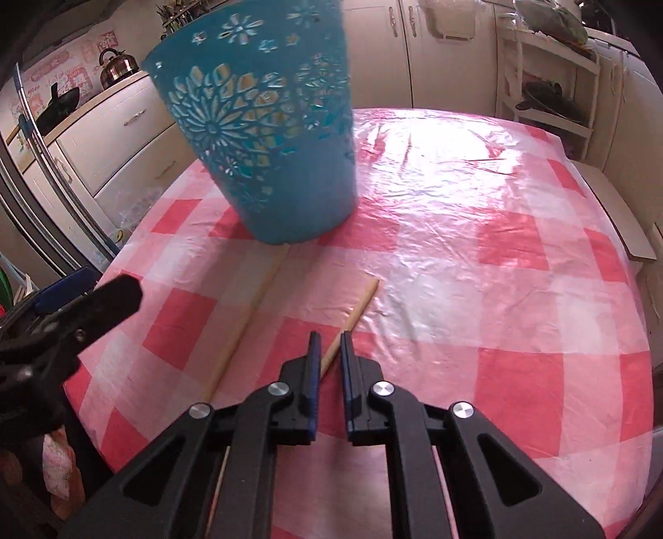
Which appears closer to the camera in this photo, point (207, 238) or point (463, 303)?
point (463, 303)

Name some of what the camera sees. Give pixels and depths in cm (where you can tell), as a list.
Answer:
- shorter wooden stick (359,305): 14.3 cm
- white shelf rack (547,83)

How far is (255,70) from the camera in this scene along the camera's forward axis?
8.1cm

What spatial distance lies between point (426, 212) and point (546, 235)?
0.332 ft

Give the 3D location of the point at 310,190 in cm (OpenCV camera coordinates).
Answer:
(-1.3, -5.3, 14.9)

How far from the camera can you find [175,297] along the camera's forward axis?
0.17 m

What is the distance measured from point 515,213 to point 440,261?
0.290 feet

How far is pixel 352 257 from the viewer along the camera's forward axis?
0.16 meters

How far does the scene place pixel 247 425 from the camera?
6.0 cm

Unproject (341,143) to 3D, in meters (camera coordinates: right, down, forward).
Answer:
(0.006, -0.082, 0.140)

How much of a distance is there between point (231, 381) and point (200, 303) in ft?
0.22

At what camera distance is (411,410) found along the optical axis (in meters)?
0.07

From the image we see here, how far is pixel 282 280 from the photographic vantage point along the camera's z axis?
6.45 inches

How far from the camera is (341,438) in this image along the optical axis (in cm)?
10.2

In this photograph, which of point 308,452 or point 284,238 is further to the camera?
point 284,238

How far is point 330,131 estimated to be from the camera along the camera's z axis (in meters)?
0.13

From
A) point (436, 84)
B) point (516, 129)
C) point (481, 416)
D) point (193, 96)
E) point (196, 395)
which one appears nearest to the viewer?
point (481, 416)
